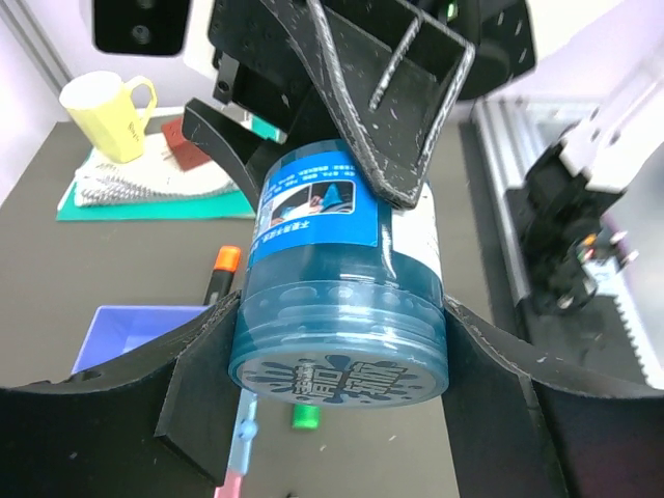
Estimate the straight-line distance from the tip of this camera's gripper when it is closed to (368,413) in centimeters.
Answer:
31.9

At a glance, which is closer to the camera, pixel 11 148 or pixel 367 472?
pixel 367 472

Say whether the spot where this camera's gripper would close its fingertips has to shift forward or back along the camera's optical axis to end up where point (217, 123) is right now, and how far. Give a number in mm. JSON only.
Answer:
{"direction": "forward", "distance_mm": 50}

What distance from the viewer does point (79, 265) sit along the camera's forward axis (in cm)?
54.3

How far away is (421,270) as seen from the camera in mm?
116

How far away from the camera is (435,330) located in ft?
0.36

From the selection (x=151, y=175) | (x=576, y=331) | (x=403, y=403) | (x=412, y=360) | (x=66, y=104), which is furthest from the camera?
(x=151, y=175)

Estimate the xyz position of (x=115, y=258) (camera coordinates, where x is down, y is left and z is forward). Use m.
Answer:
(0.013, 0.301, 0.547)

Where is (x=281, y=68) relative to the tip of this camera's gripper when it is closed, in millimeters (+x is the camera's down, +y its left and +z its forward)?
(-101, 26, 34)

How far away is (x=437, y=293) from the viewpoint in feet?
0.39

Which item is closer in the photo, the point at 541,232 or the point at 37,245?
the point at 541,232

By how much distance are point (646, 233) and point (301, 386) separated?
604mm

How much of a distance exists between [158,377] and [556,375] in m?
0.07

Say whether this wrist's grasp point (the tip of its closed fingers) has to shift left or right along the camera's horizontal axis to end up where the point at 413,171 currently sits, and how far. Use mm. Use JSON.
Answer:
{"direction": "right", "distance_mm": 22}

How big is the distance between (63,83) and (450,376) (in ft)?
2.75

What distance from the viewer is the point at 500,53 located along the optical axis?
0.791 feet

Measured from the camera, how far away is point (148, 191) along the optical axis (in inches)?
23.27

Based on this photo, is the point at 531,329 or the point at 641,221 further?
the point at 641,221

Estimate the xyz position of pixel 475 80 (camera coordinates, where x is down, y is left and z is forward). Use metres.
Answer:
(-0.105, -0.086, 0.249)

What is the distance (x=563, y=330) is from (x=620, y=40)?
0.48 metres

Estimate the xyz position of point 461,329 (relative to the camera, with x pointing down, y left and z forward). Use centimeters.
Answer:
(2.1, -3.3, 10.9)

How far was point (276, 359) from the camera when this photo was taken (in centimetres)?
10.4

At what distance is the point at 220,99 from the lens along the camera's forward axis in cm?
21.3

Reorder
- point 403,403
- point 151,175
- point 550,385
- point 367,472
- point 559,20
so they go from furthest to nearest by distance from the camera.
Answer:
point 151,175 > point 367,472 > point 559,20 > point 403,403 > point 550,385

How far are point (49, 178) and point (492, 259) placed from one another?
0.68m

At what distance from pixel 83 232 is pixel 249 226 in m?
0.24

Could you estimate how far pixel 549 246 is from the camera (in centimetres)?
48.5
